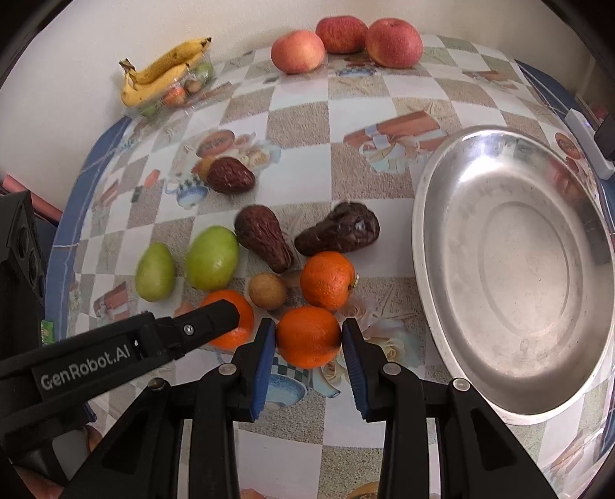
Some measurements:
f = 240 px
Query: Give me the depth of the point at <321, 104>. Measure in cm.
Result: It's about 21.2 cm away.
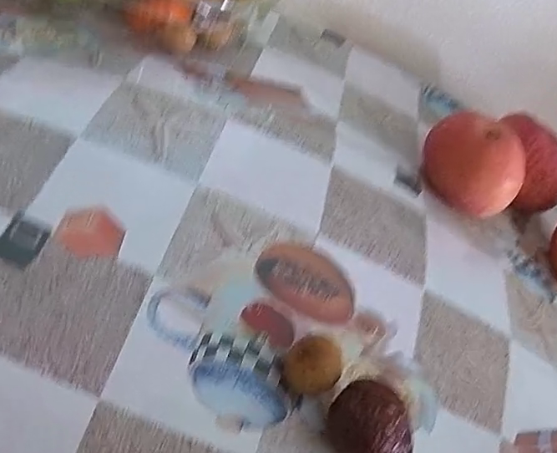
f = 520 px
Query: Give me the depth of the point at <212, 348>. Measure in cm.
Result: It's about 20.4 cm away.
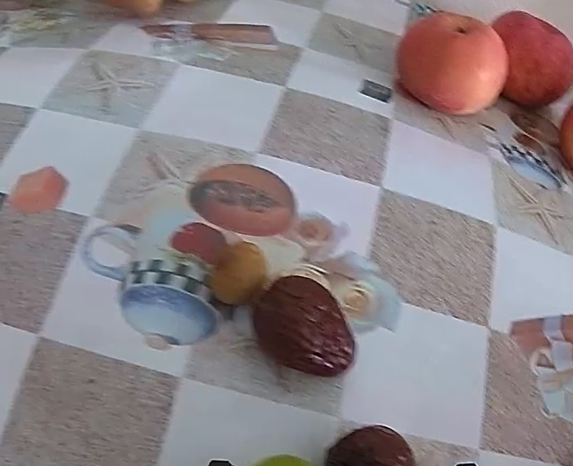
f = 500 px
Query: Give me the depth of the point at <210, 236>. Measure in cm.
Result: It's about 22.5 cm away.
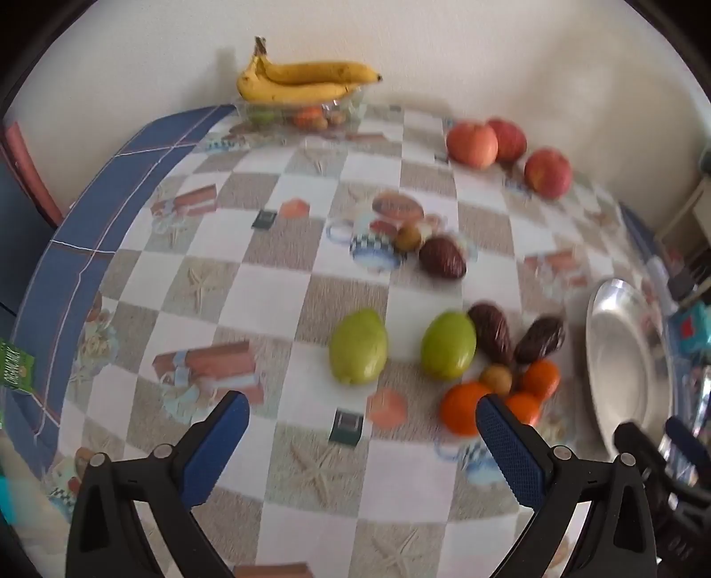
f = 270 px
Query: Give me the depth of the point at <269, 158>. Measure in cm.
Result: It's about 28.1 cm away.
